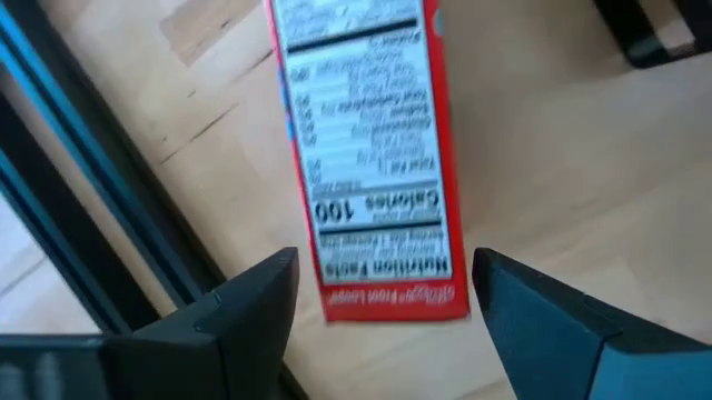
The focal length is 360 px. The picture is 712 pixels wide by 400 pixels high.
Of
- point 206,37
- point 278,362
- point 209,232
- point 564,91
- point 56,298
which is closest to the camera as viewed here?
point 278,362

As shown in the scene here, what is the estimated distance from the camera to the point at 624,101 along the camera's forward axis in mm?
138

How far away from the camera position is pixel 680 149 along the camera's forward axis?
137mm

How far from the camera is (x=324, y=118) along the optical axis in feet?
0.34

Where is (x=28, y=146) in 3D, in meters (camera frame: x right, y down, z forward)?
(-0.186, -0.032, 0.201)

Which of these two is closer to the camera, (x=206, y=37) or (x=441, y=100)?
(x=441, y=100)

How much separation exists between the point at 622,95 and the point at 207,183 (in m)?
0.19

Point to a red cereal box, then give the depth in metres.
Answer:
(367, 156), 0.100 metres

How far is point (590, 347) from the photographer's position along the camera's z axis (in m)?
0.06

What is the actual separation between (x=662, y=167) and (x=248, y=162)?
178mm

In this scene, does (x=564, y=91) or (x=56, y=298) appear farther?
(x=56, y=298)

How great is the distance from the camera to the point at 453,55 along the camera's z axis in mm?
147

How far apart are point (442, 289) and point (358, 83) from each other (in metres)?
0.06

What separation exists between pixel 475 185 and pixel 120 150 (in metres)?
0.18

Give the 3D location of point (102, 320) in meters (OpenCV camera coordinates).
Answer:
(-0.144, 0.066, 0.200)

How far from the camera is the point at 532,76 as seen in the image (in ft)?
0.47

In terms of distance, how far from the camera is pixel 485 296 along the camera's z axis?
98mm

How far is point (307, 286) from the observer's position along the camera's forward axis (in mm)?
186
